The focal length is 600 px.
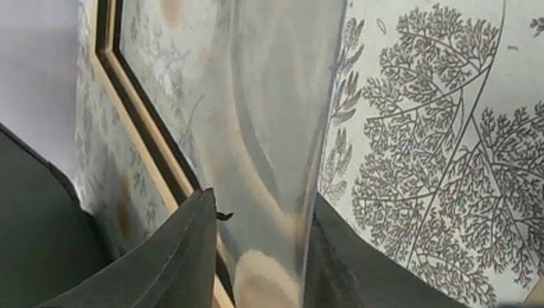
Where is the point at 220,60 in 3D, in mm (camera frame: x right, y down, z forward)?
(-31, -56, 355)

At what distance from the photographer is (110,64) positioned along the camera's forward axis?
19.97 inches

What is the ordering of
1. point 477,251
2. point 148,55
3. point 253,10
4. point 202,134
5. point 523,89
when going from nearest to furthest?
point 523,89
point 477,251
point 253,10
point 202,134
point 148,55

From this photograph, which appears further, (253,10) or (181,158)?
(181,158)

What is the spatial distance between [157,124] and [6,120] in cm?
31.2

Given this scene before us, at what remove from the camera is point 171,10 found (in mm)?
409

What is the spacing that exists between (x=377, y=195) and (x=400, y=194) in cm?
1.3

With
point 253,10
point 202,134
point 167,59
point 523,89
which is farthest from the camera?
point 167,59

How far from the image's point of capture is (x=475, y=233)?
210 mm

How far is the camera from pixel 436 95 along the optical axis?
0.705 ft

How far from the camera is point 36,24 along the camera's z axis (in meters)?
0.62

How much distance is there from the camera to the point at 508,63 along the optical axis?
0.19 metres

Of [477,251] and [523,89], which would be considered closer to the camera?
[523,89]

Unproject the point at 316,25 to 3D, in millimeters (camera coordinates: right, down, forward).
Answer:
(20, -58, 270)

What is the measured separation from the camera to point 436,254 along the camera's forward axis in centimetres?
22.8

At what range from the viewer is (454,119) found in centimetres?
20.9

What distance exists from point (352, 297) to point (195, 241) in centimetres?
3.7

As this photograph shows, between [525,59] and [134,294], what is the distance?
14.5 cm

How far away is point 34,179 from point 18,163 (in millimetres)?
24

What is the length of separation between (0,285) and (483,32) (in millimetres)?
337

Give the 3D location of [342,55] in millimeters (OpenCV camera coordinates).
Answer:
(30, -42, 256)

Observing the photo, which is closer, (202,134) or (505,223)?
(505,223)

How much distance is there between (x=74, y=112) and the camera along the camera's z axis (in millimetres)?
713
